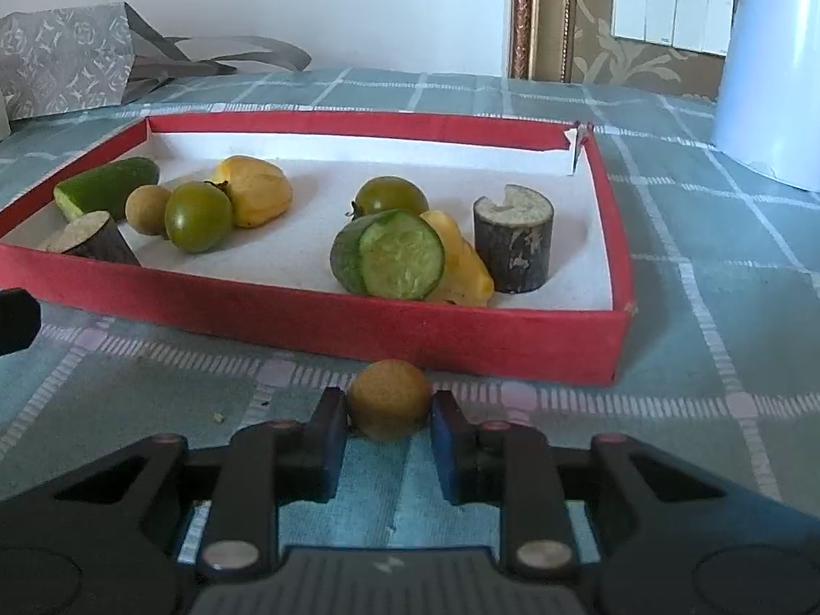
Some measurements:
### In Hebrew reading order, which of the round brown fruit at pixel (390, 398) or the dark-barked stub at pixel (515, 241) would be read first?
the dark-barked stub

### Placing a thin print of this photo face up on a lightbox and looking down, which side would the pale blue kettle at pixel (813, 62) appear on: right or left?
right

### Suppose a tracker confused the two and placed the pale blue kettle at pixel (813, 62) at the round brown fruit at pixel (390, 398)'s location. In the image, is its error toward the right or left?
left

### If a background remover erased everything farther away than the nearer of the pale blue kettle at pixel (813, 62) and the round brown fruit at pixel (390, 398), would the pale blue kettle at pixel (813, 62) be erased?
yes

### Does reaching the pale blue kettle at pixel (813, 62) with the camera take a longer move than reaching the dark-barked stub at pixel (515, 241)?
yes

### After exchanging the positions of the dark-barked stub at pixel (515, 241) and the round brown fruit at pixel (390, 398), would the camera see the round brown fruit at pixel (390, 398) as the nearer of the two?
no

